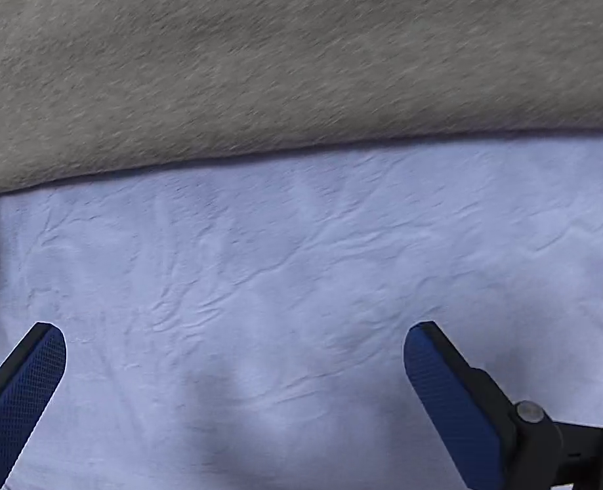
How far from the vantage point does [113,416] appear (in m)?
0.175

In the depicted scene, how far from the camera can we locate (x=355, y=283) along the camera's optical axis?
146mm

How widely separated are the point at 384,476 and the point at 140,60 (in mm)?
210

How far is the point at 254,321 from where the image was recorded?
0.155 metres

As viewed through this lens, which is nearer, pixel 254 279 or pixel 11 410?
pixel 11 410

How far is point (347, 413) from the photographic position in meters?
0.148

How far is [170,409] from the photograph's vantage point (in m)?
0.166

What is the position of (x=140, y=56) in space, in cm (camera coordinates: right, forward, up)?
(-7.1, 15.7, 8.6)

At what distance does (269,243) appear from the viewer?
15.2 centimetres

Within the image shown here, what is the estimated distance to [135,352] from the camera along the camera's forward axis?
169mm

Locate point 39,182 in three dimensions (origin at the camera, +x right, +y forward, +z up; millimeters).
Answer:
(-134, 173, 31)

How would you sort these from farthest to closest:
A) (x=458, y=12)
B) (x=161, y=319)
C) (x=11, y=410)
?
(x=161, y=319) > (x=458, y=12) > (x=11, y=410)

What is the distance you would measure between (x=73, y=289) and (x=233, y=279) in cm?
8.8

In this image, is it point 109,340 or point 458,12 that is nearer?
point 458,12

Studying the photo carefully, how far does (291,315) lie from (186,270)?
48mm

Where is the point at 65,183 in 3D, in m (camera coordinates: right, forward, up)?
(-0.116, 0.172, 0.029)

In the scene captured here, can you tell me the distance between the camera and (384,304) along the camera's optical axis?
0.471 feet

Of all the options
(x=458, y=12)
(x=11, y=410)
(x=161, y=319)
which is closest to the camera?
(x=11, y=410)

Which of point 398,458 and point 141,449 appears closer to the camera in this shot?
point 398,458

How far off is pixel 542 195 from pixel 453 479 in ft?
0.378

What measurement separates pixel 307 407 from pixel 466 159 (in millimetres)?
110

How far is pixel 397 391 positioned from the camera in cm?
14.4

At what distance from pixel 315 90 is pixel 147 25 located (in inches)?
3.41
